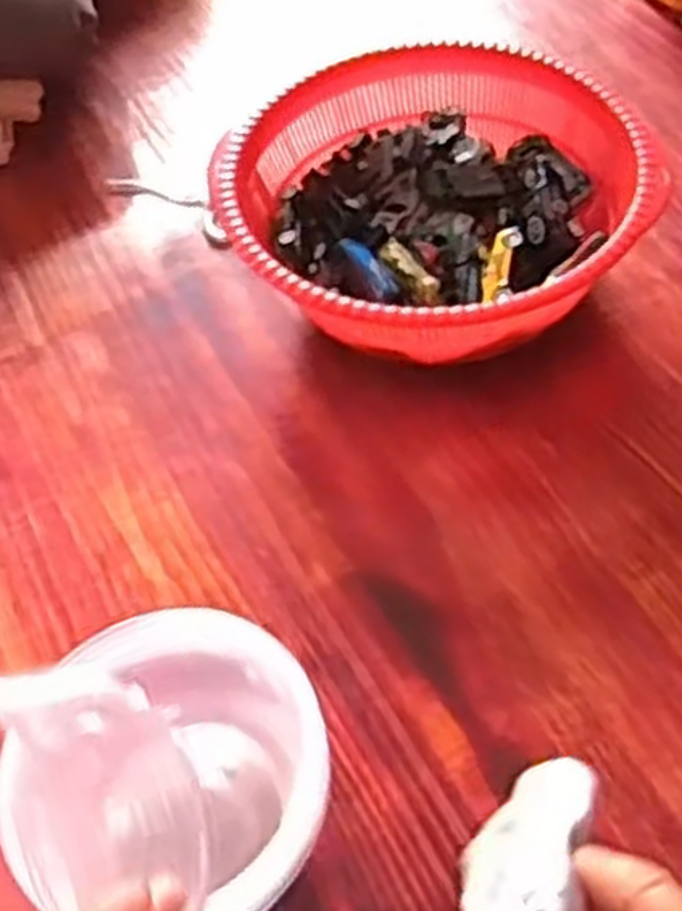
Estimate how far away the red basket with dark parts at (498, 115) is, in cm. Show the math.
Edges: (208, 200), (668, 200)
Real span ~ 26.7 cm
Span in the image = 668 - 208 = 460 px
Focal length ~ 1150 px
Depth = focal length * real span / span in the image = 1150 * 26.7 / 460 = 66.8 cm
